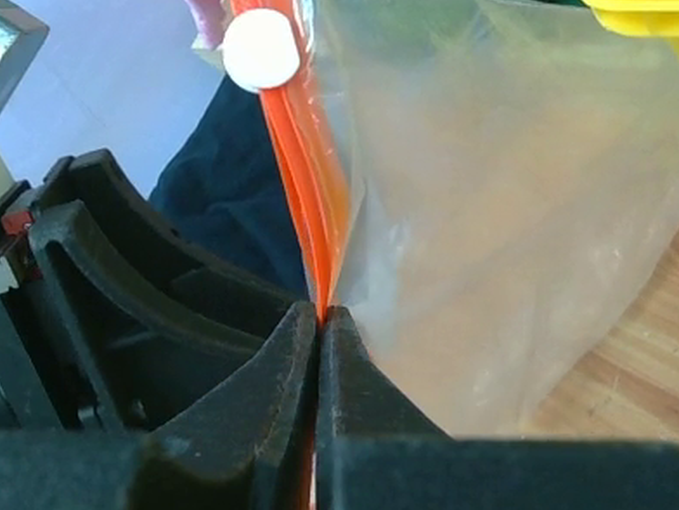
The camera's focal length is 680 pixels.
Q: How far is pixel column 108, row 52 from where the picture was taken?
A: 703 millimeters
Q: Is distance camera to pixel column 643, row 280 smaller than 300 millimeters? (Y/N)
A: N
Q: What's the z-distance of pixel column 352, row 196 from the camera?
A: 151 millimeters
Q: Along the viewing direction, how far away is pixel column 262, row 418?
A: 85 millimeters
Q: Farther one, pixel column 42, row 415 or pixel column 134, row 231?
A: pixel column 134, row 231
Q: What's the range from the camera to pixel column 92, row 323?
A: 178 millimeters
